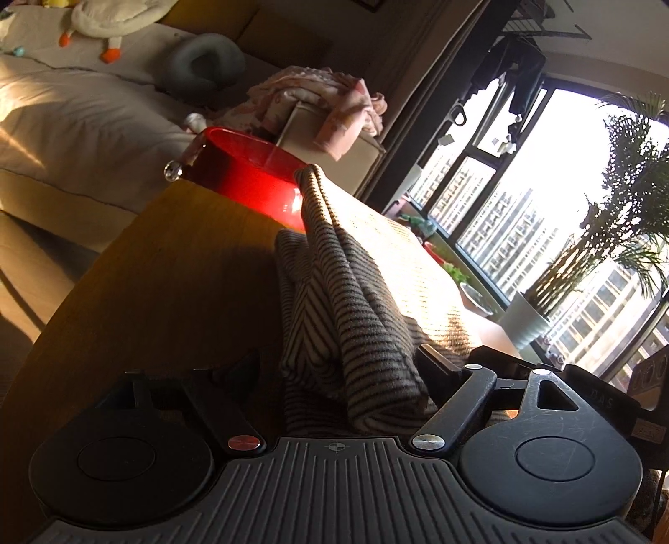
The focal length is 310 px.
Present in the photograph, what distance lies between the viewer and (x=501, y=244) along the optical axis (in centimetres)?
250.2

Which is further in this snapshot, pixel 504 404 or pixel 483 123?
pixel 483 123

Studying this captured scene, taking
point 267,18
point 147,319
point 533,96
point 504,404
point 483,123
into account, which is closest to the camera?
point 504,404

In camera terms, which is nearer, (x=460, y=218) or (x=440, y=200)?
(x=460, y=218)

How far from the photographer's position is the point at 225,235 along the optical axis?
0.260m

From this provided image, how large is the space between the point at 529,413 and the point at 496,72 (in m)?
2.924

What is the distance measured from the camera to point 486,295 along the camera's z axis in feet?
7.643

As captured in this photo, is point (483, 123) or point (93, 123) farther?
point (483, 123)

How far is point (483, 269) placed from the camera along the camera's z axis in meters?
2.616

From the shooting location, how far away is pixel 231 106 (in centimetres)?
101.2

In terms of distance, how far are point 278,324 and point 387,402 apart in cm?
12.2

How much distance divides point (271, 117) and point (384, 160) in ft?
1.405

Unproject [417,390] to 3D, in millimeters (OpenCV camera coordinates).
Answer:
(29, 40, 103)

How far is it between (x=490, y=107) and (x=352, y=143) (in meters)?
3.152

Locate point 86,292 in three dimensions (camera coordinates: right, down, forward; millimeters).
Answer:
(-138, 9, 133)

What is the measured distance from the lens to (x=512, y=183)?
8.211 feet

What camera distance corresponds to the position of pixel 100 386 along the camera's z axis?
10.3cm

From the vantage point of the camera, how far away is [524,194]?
7.730 feet

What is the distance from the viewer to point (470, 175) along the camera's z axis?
3055mm

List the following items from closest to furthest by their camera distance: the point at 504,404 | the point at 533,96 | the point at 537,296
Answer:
1. the point at 504,404
2. the point at 537,296
3. the point at 533,96

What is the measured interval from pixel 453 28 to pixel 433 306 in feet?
3.216

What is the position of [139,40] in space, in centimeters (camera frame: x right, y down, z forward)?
(-78.6, -94.5, 79.5)

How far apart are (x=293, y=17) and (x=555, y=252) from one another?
2.321 metres
